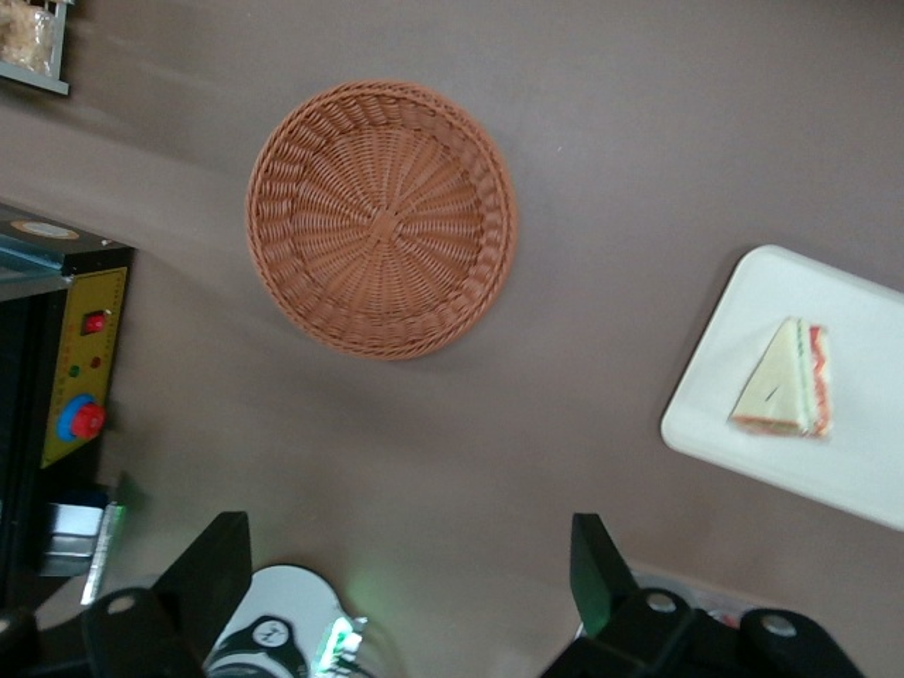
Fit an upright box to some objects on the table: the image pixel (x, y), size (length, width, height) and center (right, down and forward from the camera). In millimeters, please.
- round wicker basket: [382, 221]; [283, 281, 57]; [-77, -125, 613] mm

